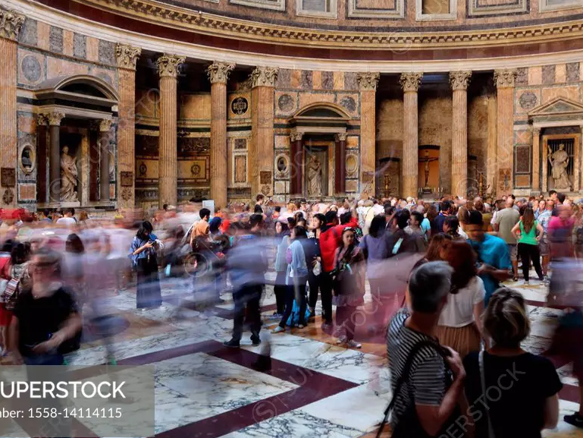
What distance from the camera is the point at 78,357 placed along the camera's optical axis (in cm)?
791

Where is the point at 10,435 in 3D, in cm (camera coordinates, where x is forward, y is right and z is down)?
(555, -250, 193)

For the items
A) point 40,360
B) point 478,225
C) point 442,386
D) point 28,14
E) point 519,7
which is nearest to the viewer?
point 442,386

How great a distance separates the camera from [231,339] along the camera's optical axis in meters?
8.39

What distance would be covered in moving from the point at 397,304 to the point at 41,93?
15.5m

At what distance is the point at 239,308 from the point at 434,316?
5028 mm

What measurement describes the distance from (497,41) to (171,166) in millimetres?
14734

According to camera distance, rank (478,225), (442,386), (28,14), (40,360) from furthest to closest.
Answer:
(28,14) > (478,225) > (40,360) > (442,386)

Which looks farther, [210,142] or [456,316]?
[210,142]

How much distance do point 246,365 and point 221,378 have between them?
1.99 ft

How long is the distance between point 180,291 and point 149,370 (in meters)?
3.49

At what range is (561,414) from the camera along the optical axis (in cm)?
552

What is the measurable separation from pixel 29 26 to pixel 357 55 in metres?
13.4

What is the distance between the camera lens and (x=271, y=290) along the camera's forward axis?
43.8ft

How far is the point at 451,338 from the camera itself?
473cm

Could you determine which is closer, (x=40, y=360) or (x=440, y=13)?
(x=40, y=360)

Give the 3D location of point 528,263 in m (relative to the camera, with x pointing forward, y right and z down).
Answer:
(12.62, 4.98, 0.93)

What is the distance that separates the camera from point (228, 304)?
448 inches

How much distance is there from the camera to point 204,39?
24619 mm

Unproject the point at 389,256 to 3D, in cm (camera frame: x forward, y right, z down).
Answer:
(821, 133, 50)

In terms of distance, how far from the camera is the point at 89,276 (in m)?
6.94

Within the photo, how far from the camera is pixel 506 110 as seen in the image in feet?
84.9

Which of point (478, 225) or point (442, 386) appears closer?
point (442, 386)
